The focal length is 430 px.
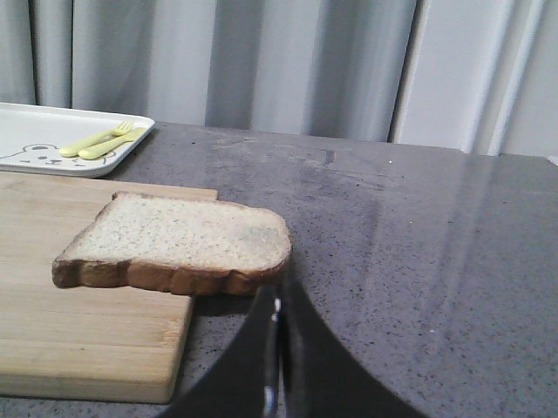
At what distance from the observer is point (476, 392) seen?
0.757 feet

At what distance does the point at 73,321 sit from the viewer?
8.82 inches

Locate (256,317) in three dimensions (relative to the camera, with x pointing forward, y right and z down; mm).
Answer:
(93, -4, 26)

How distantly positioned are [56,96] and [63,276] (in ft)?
1.870

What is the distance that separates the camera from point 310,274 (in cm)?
32.2

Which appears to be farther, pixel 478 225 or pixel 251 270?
pixel 478 225

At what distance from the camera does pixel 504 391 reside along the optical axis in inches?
9.20

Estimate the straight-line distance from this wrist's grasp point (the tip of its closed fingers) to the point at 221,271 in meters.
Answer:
0.144

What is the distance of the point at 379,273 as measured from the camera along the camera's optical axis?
333 mm

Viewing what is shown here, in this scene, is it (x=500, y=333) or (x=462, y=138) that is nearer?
(x=500, y=333)

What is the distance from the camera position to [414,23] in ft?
2.315

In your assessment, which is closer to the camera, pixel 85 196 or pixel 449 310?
pixel 449 310

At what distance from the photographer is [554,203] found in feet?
1.776

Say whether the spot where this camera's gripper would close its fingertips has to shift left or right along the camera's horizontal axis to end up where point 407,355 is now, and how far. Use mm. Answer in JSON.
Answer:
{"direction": "right", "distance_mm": 73}

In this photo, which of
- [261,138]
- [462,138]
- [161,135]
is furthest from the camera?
[462,138]

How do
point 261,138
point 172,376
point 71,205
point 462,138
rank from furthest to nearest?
point 462,138 → point 261,138 → point 71,205 → point 172,376

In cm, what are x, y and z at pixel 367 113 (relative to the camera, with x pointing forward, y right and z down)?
(75.6, 16.0, -15.0)

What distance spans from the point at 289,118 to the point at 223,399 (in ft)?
2.341

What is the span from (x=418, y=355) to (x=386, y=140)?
1.856ft

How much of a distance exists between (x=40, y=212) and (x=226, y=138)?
0.366m

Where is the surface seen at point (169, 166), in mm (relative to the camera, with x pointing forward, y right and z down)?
(519, -129, -39)

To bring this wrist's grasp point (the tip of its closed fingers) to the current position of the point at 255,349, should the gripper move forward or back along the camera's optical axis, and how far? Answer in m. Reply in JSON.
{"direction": "back", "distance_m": 0.036}

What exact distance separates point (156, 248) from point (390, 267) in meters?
0.184

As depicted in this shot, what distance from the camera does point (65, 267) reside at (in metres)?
0.245

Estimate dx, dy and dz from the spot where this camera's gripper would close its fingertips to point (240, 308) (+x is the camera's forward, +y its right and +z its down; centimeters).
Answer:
(15.8, -2.6, 3.8)

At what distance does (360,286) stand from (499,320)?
9.4 centimetres

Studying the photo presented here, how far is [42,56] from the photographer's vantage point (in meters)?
0.694
